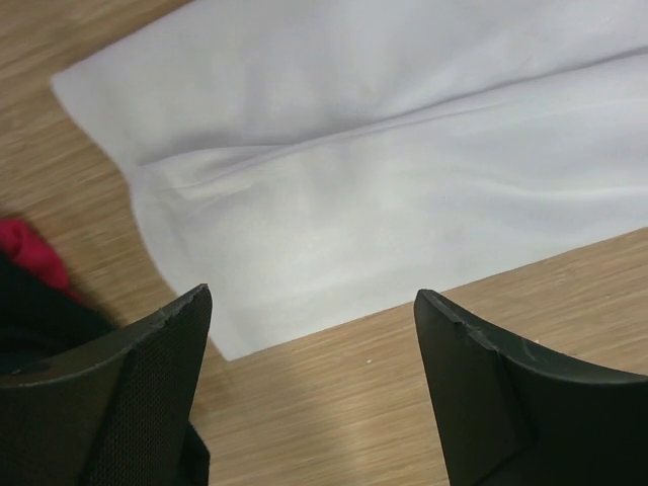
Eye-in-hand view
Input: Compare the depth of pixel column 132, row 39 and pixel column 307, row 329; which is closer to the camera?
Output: pixel column 132, row 39
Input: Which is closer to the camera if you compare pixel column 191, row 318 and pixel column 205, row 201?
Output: pixel column 191, row 318
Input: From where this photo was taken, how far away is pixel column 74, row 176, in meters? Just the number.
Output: 0.229
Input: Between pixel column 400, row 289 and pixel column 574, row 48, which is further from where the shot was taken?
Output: pixel column 400, row 289
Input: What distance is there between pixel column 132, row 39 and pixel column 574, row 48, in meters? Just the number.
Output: 0.232
